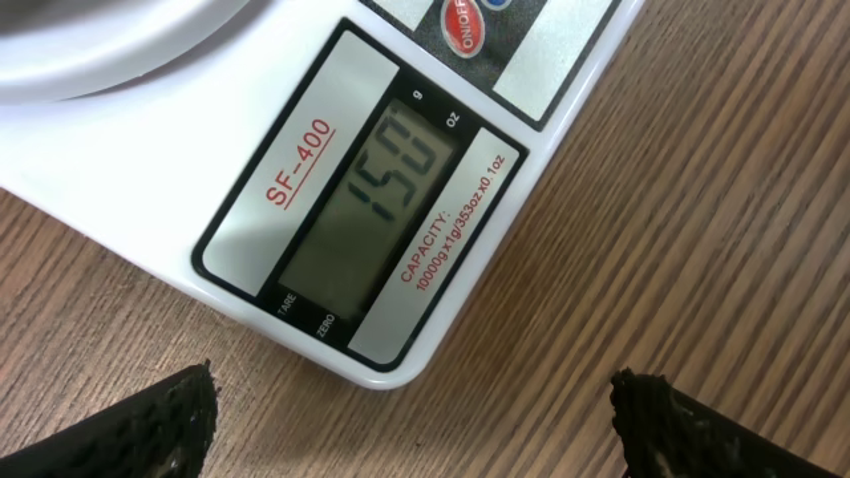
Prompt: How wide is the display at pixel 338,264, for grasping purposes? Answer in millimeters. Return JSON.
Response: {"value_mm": 20}

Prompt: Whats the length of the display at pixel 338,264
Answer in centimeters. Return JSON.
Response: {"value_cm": 5.1}

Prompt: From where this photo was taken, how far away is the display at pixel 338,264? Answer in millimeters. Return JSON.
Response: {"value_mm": 103}

